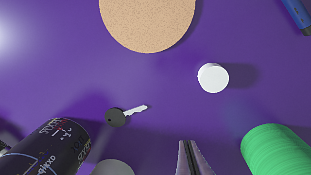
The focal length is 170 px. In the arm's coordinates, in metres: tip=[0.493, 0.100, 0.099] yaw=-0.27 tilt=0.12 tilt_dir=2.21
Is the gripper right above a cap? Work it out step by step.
Cap: at (212, 77)
Spot straight below the gripper: (179, 87)
Offset right in the image ≈ 0.033 m
Offset up in the image ≈ 0.017 m
Image right, in the arm's axes = (cos(yaw), sin(yaw)) = (cos(-0.27), sin(-0.27)) = (0.964, -0.267)
Image up, in the arm's axes = (-sin(yaw), cos(yaw)) = (0.267, 0.964)
Move = offset right × image right + offset up × image up = 0.033 × (0.964, -0.267) + 0.017 × (0.267, 0.964) = (0.036, 0.008) m
Target = tip + move = (0.493, 0.100) + (0.036, 0.008) = (0.529, 0.108) m
Length of the move = √(0.036² + 0.008²) = 0.037 m
Lined up (within 0.02 m)? 0.037 ≥ 0.02, so no
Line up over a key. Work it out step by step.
Key: at (120, 115)
Spot straight below the gripper: (179, 87)
Offset right in the image ≈ -0.074 m
Offset up in the image ≈ -0.038 m
Image right, in the arm's axes = (cos(yaw), sin(yaw)) = (cos(-0.27), sin(-0.27)) = (0.964, -0.267)
Image up, in the arm's axes = (-sin(yaw), cos(yaw)) = (0.267, 0.964)
Move = offset right × image right + offset up × image up = -0.074 × (0.964, -0.267) + (-0.038) × (0.267, 0.964) = (-0.081, -0.017) m
Target = tip + move = (0.493, 0.100) + (-0.081, -0.017) = (0.412, 0.083) m
Length of the move = √((-0.081)² + (-0.017)²) = 0.083 m
Lined up already (within 0.02 m)? 0.083 ≥ 0.02, so no
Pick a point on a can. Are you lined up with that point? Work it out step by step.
Can: at (48, 150)
Spot straight below the gripper: (179, 87)
Offset right in the image ≈ -0.135 m
Offset up in the image ≈ -0.050 m
Image right, in the arm's axes = (cos(yaw), sin(yaw)) = (cos(-0.27), sin(-0.27)) = (0.964, -0.267)
Image up, in the arm's axes = (-sin(yaw), cos(yaw)) = (0.267, 0.964)
Move = offset right × image right + offset up × image up = -0.135 × (0.964, -0.267) + (-0.050) × (0.267, 0.964) = (-0.143, -0.012) m
Target = tip + move = (0.493, 0.100) + (-0.143, -0.012) = (0.350, 0.088) m
Length of the move = √((-0.143)² + (-0.012)²) = 0.144 m
Lined up (within 0.02 m)? 0.144 ≥ 0.02, so no
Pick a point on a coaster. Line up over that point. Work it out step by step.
Coaster: at (147, 22)
Spot straight below the gripper: (179, 87)
Offset right in the image ≈ -0.035 m
Offset up in the image ≈ 0.071 m
Image right, in the arm's axes = (cos(yaw), sin(yaw)) = (cos(-0.27), sin(-0.27)) = (0.964, -0.267)
Image up, in the arm's axes = (-sin(yaw), cos(yaw)) = (0.267, 0.964)
Move = offset right × image right + offset up × image up = -0.035 × (0.964, -0.267) + 0.071 × (0.267, 0.964) = (-0.015, 0.078) m
Target = tip + move = (0.493, 0.100) + (-0.015, 0.078) = (0.478, 0.178) m
Length of the move = √((-0.015)² + 0.078²) = 0.079 m
Lined up already (within 0.02 m)? 0.079 ≥ 0.02, so no
